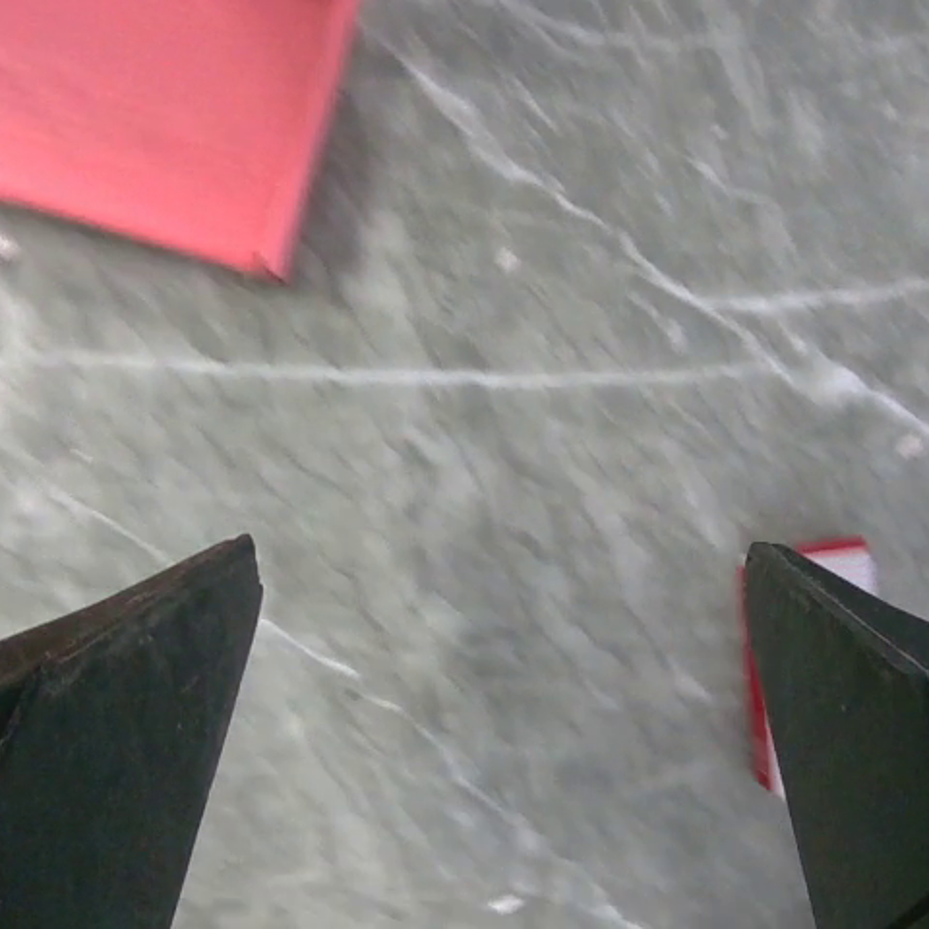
**How should I move, left or right, to get my gripper in line with the shallow red tray at (128,115)?**
left

**How far does the shallow red tray at (128,115) lie from the point of view of this shot (centimetres)? Just the number.**
21.6

